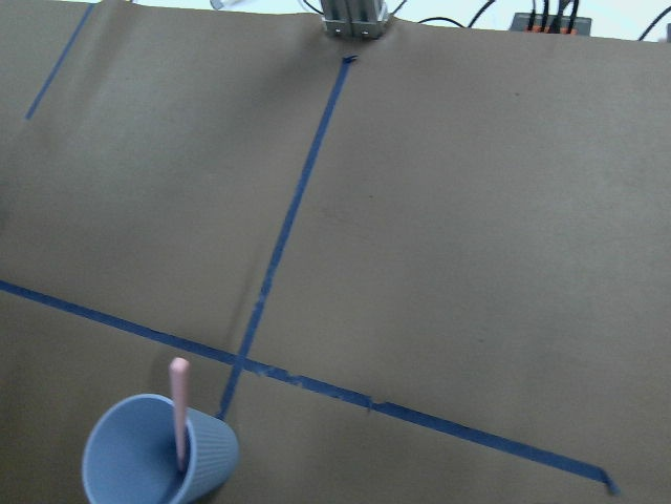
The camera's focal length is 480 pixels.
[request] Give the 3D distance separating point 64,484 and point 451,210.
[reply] Looks like 43.6 cm.
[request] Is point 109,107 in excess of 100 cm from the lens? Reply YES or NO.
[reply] NO.
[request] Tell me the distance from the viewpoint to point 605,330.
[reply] Approximately 38.9 cm.
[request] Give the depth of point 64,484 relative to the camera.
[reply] Point 64,484 sits about 44.1 cm away.
